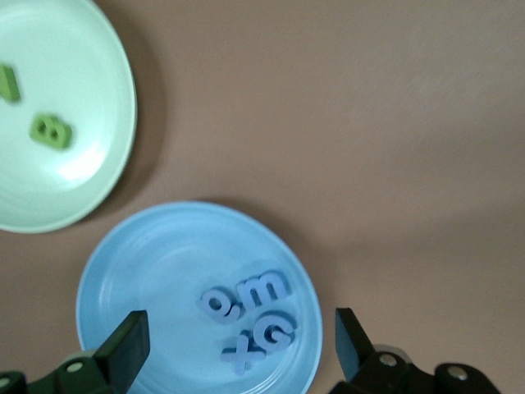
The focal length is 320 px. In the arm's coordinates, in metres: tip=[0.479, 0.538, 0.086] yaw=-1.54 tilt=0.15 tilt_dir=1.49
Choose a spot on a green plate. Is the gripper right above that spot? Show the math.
Green plate: at (62, 48)
Going straight down, the gripper lands at: (266, 264)
Offset right in the picture ≈ -0.168 m
Offset up in the picture ≈ 0.174 m
Picture right, in the arm's axes = (cos(yaw), sin(yaw)) = (cos(-1.54), sin(-1.54)) = (0.031, -1.000)
Picture up, in the arm's axes = (-sin(yaw), cos(yaw)) = (1.000, 0.031)
Move = offset right × picture right + offset up × picture up = -0.168 × (0.031, -1.000) + 0.174 × (1.000, 0.031) = (0.169, 0.173) m
Target = tip + move = (0.479, 0.538) + (0.169, 0.173) = (0.648, 0.711) m
Distance to move = √(0.169² + 0.173²) = 0.242 m
Lined up (within 0.02 m)? 0.242 ≥ 0.02, so no
